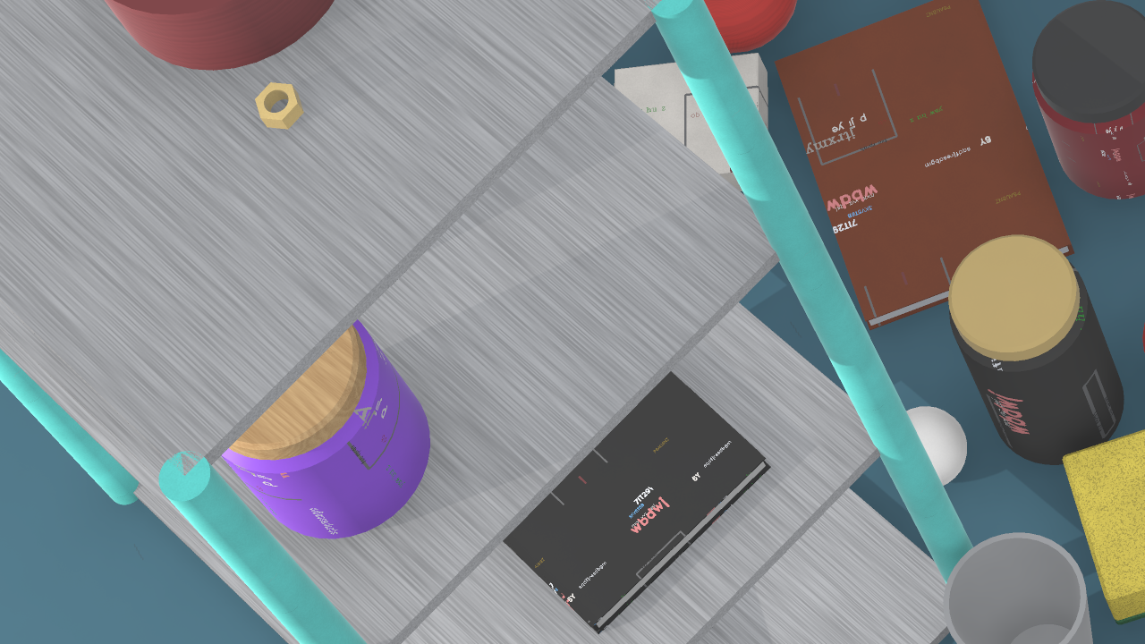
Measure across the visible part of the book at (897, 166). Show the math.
True size ≈ 11.9 cm
Endpoints: (821, 195), (1023, 119)
Size in the image = sqrt((1023 - 821)^2 + (195 - 119)^2) = 216 px
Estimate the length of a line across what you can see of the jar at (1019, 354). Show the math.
True size ≈ 7.0 cm
Endpoints: (973, 376), (1097, 320)
Size in the image = sqrt((1097 - 973)^2 + (376 - 320)^2) = 136 px
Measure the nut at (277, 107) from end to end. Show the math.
True size ≈ 1.8 cm
Endpoints: (263, 121), (295, 90)
Size in the image = sqrt((295 - 263)^2 + (121 - 90)^2) = 45 px
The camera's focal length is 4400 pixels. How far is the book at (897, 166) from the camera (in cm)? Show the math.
Distance from the camera = focal length * true size / size in the image = 4400 * 11.9 / 216 = 242.4 cm
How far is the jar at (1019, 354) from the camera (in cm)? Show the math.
Distance from the camera = focal length * true size / size in the image = 4400 * 7.0 / 136 = 226.5 cm
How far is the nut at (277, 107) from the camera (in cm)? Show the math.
Distance from the camera = focal length * true size / size in the image = 4400 * 1.8 / 45 = 176.0 cm
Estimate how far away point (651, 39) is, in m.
2.533
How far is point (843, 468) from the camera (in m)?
2.131
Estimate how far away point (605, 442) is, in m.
2.157
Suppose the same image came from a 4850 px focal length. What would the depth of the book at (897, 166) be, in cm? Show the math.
Distance from the camera = focal length * true size / size in the image = 4850 * 11.9 / 216 = 267.2 cm
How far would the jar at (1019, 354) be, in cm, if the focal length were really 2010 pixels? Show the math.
Distance from the camera = focal length * true size / size in the image = 2010 * 7.0 / 136 = 103.5 cm
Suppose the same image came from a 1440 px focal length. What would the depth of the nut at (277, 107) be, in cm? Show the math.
Distance from the camera = focal length * true size / size in the image = 1440 * 1.8 / 45 = 57.6 cm
